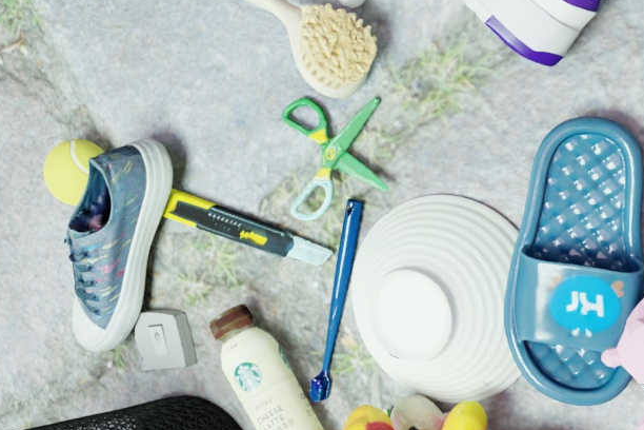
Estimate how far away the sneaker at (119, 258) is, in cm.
93.2
